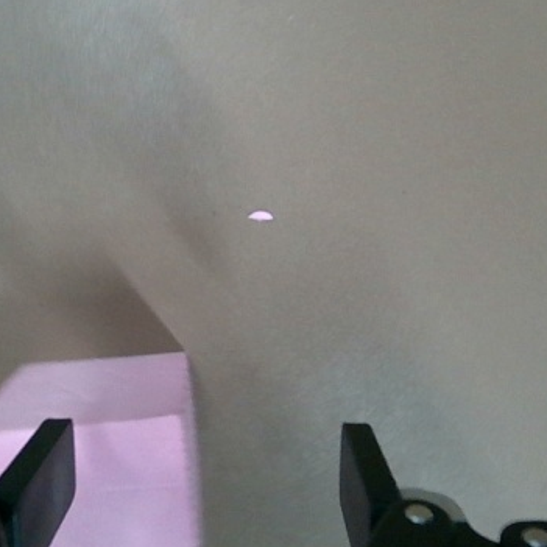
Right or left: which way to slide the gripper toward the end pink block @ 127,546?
Left.
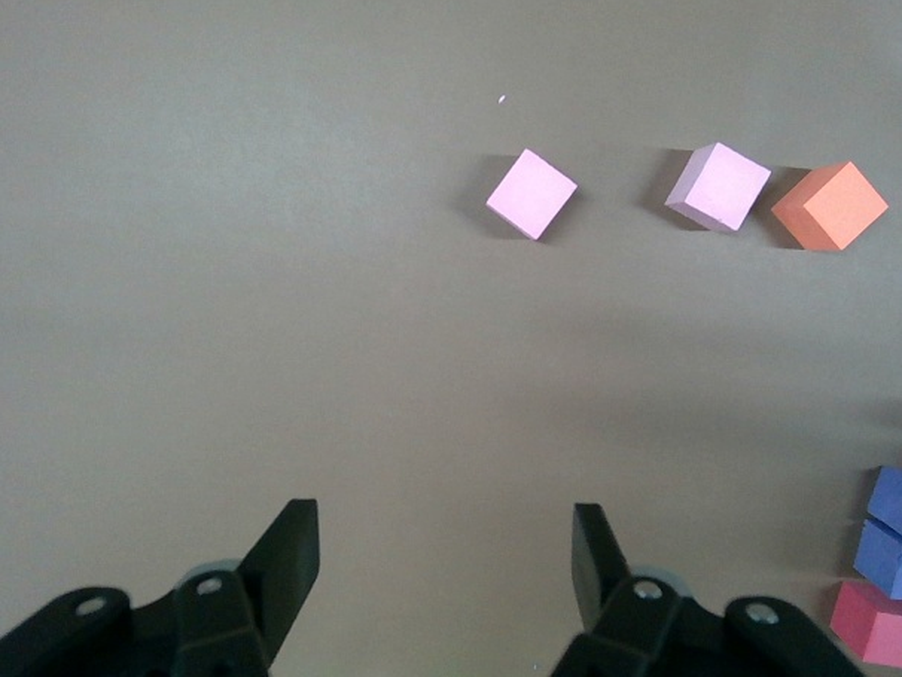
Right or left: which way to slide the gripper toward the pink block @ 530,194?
Right.
